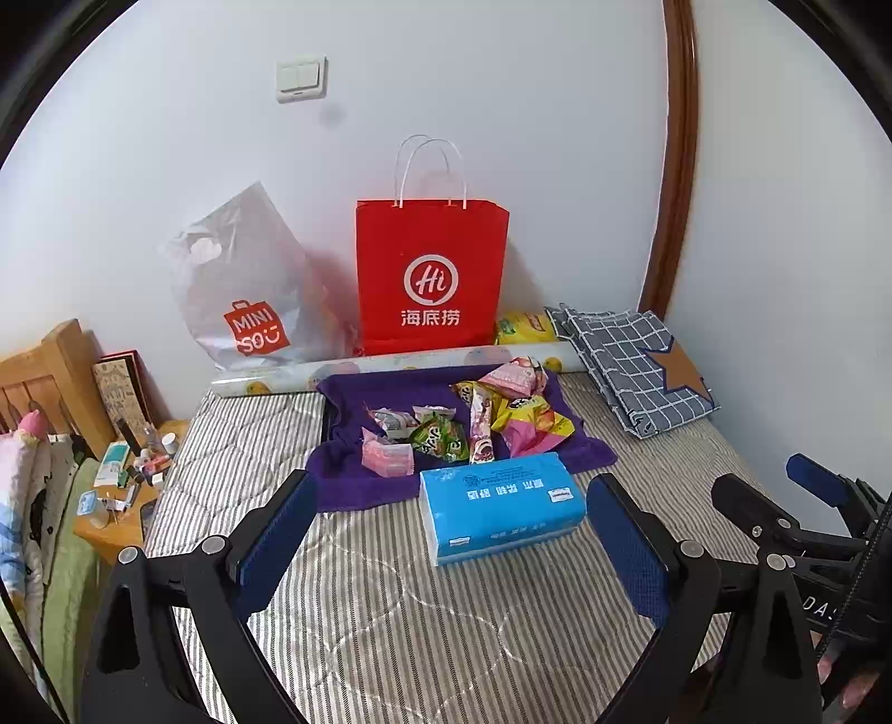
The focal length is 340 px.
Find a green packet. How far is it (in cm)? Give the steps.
Position in the image: (441, 438)
Endpoints: (435, 456), (450, 419)
Apparent size = sqrt((450 - 435)**2 + (456 - 419)**2) = 40 px
Actual size ~ 4.8 cm
Distance from the camera = focal length * actual size / apparent size = 340 * 4.8 / 40 = 40.8 cm
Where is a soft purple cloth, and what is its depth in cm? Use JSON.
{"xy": [348, 486], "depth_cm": 33.8}
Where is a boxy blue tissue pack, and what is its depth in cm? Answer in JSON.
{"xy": [484, 509], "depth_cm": 29.9}
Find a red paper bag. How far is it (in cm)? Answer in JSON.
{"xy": [428, 260], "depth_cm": 49.6}
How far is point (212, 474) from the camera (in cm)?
35.7
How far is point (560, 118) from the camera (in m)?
0.50
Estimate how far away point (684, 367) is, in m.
0.57
